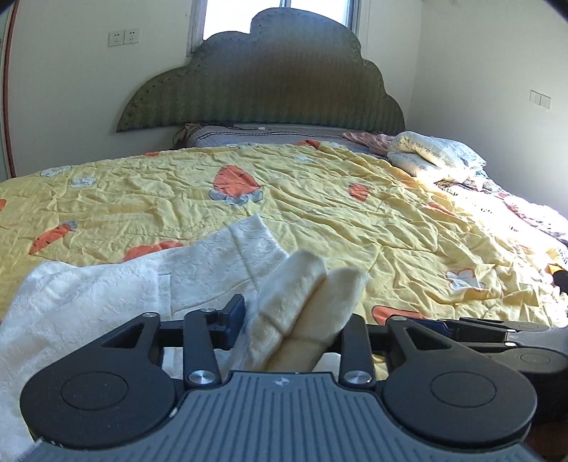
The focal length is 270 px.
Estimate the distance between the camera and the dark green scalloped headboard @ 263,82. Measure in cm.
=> 133.8
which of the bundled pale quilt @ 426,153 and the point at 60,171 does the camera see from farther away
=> bundled pale quilt @ 426,153
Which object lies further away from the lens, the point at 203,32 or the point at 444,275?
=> point at 203,32
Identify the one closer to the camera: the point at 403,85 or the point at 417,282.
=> point at 417,282
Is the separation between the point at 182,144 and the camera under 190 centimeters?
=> Yes
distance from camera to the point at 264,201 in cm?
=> 45.3
